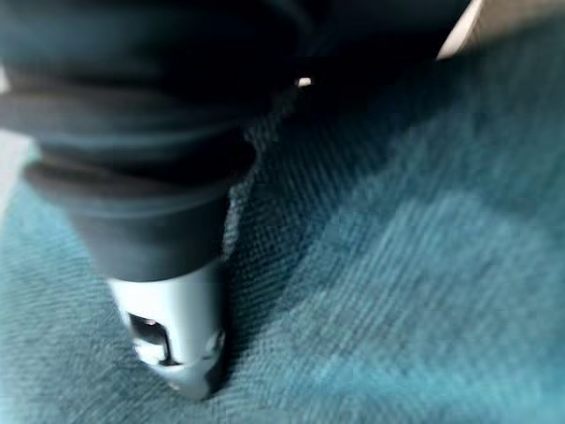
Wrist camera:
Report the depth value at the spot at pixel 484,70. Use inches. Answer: 3.1
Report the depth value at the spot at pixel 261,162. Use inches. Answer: 2.7
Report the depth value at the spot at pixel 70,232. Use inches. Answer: 3.6
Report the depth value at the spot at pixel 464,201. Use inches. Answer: 2.9
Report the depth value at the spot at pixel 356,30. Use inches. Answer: 2.6
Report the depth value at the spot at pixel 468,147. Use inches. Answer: 3.0
